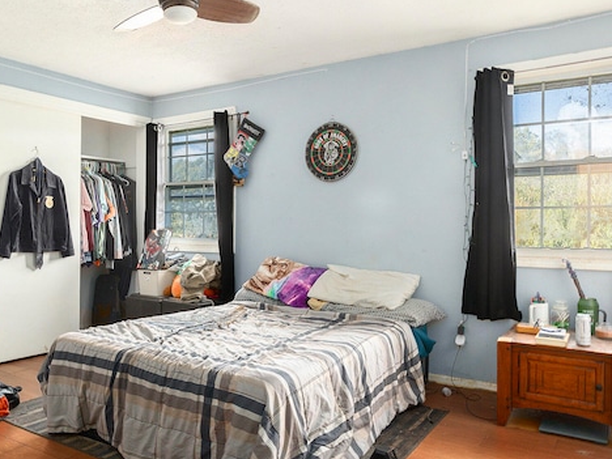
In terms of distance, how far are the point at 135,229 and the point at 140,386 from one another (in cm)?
337

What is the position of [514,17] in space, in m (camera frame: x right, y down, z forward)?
(1.40, -1.43, 3.51)

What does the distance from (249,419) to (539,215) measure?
104 inches

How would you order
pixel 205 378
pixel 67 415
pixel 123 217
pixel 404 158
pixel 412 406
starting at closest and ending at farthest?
pixel 205 378, pixel 67 415, pixel 412 406, pixel 404 158, pixel 123 217

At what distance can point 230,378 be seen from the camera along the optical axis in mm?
2213

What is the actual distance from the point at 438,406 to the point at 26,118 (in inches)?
164

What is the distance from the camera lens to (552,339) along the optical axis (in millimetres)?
3074

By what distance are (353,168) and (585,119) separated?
167 centimetres

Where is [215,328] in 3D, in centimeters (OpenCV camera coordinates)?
(-59, 65, 319)

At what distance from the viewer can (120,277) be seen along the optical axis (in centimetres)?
552

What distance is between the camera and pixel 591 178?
351 cm

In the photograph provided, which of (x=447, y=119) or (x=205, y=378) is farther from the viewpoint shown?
(x=447, y=119)

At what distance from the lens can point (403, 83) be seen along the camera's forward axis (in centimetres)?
407

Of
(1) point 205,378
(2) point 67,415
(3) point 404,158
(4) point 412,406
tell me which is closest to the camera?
(1) point 205,378

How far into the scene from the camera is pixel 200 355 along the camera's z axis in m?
2.51

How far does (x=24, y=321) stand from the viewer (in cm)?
437

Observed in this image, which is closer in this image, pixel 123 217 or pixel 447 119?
pixel 447 119

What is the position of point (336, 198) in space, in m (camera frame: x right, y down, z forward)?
(0.26, -0.27, 4.33)

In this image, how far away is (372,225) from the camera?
417 cm

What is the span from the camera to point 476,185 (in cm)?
369

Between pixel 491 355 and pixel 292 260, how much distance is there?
1.80m

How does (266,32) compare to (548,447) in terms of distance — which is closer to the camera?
(548,447)

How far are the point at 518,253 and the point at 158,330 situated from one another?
254cm
